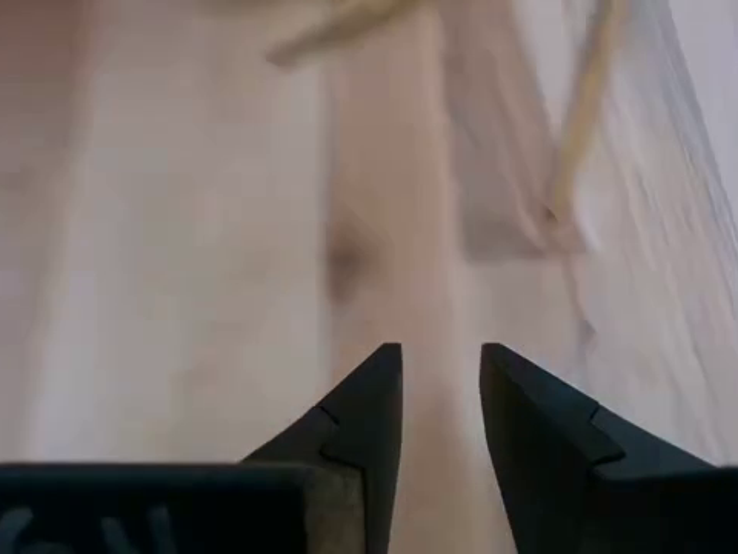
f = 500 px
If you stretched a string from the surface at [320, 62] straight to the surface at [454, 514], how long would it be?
Roughly 15.2 cm.

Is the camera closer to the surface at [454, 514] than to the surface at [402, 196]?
yes

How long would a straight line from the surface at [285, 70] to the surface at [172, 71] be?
My estimate is 4.1 cm.

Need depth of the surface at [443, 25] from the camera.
Roughly 17.8 cm from the viewpoint.

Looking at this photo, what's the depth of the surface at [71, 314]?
15.5 cm.

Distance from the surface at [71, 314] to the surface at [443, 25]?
Roughly 15.8 cm.

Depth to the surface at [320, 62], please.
Roughly 17.8 cm.

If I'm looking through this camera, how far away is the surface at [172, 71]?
18.3 cm from the camera.

